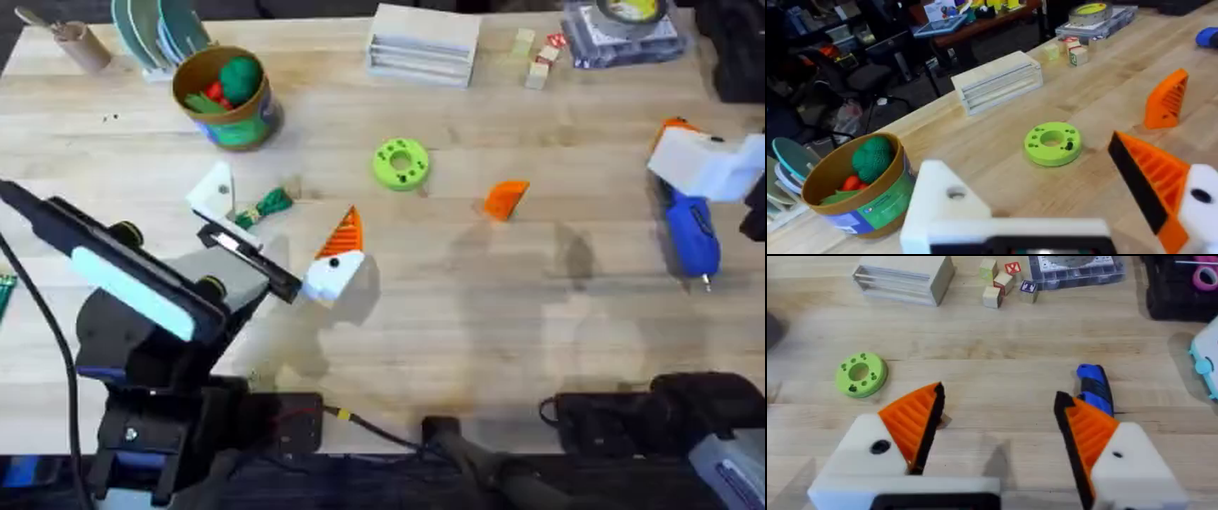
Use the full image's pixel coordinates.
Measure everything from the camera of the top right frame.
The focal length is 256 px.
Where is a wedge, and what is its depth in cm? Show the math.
Pixel: (1166, 99)
Edge pixels: (1158, 128), (1170, 73)
Span in the image = sqrt((1170 - 1158)**2 + (128 - 73)**2) = 56 px
Actual span ~ 8.3 cm
Distance from the camera = focal length * actual span / span in the image = 256 * 8.3 / 56 = 37.9 cm
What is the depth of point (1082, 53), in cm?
58.6
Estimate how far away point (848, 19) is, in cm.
331.5
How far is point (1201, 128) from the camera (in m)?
0.37
